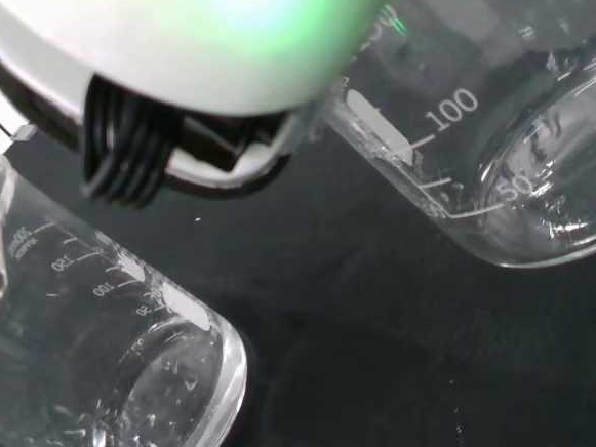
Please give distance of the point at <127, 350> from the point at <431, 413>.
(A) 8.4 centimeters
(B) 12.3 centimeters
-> A
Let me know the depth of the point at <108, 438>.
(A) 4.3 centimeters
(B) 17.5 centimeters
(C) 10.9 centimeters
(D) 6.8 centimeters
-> B
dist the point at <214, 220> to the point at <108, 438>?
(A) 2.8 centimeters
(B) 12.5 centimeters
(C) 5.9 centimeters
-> B
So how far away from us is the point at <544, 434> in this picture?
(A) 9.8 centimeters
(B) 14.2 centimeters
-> B
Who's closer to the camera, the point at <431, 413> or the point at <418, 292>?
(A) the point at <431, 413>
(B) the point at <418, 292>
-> A
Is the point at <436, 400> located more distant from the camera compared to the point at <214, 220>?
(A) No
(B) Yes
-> A
